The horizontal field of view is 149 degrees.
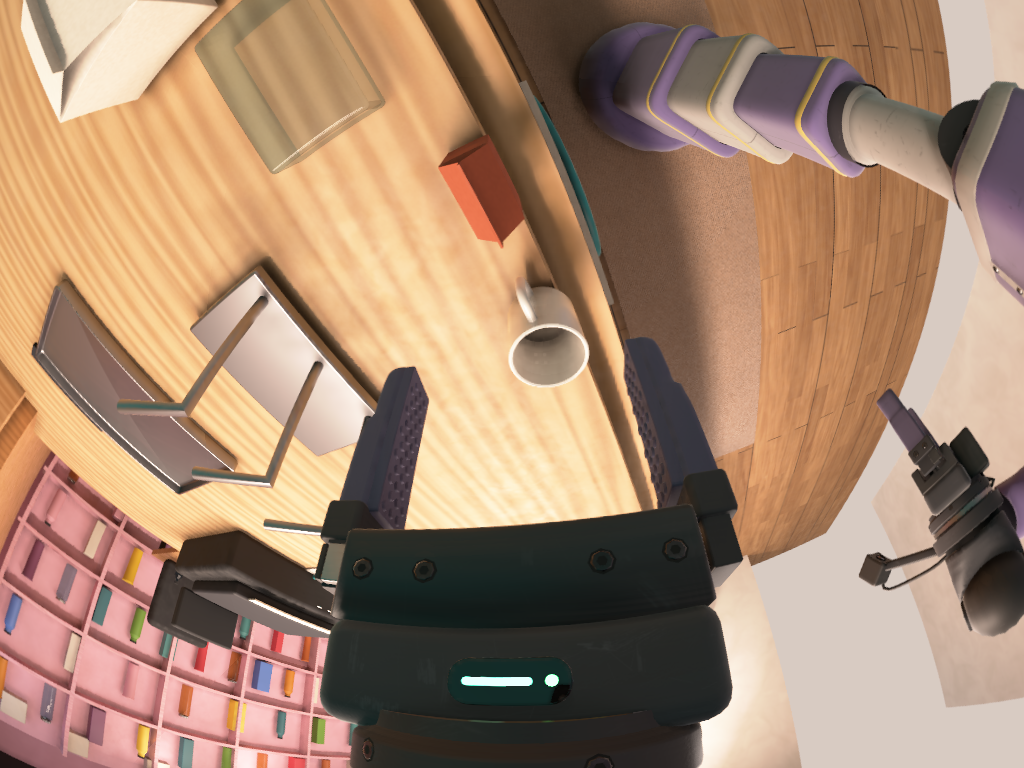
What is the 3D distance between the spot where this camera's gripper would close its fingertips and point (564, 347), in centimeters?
37.3

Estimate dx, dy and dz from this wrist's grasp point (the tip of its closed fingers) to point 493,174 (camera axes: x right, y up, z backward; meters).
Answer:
(-0.019, 0.171, -0.167)

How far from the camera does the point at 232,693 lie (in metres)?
2.199

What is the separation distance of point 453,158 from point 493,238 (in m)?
0.080

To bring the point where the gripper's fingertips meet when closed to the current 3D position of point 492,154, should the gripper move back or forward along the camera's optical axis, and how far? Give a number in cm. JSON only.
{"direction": "forward", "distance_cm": 16.3}

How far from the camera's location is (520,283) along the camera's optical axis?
0.411 m

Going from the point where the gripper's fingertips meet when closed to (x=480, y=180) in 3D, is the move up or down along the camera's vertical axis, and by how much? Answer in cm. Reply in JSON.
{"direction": "up", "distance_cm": 15.9}

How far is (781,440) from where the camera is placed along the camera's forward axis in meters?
2.349

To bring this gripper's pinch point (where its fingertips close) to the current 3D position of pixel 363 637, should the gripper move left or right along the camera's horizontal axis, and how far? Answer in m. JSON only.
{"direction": "left", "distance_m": 0.029}

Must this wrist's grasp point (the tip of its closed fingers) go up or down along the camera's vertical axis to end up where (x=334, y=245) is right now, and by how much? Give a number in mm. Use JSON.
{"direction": "up", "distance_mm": 161}

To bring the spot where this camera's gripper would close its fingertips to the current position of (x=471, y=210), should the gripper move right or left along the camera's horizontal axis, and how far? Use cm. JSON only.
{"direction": "left", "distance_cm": 3.8}

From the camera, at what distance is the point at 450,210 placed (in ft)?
1.320

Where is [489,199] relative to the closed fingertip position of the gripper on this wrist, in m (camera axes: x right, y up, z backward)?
(-0.021, 0.146, -0.166)

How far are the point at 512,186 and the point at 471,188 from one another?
0.087 metres

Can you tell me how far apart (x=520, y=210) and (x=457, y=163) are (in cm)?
8.0

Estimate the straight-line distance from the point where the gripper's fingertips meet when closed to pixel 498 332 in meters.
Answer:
0.393

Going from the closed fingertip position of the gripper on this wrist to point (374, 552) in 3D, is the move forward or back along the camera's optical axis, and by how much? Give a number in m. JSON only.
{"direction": "back", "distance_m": 0.062}

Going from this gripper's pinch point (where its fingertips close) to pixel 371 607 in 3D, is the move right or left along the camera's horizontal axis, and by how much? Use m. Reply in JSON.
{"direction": "left", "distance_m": 0.028}

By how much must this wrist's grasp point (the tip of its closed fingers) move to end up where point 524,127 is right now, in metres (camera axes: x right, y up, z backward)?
(0.012, 0.295, -0.261)

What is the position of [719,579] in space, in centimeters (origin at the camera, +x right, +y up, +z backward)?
(4.5, -4.3, -7.0)
